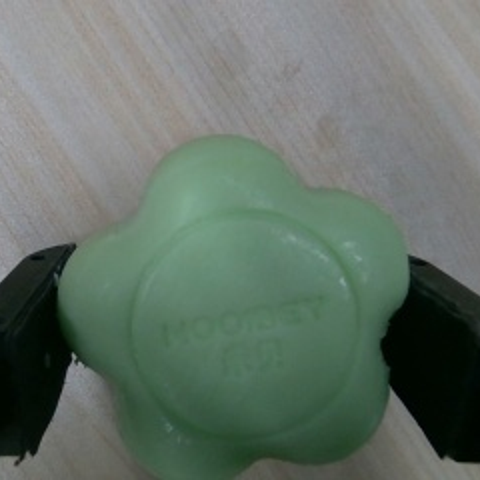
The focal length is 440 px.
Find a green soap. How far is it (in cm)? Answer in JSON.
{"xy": [233, 295], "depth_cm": 6.1}
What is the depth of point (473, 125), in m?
0.107
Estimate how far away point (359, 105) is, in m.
0.106
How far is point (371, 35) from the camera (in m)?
0.105
